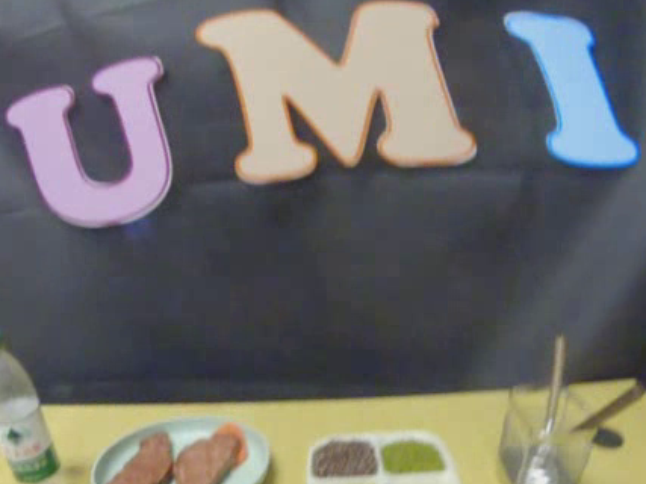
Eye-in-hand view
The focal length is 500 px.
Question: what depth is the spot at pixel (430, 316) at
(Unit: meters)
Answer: 0.736

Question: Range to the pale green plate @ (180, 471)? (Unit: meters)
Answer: 0.467

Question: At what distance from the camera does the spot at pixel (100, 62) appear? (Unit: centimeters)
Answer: 69.7

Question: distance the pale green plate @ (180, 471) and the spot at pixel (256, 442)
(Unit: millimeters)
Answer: 100

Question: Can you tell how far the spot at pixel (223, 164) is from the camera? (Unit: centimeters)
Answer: 71.5

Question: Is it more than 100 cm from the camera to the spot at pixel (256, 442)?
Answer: No.

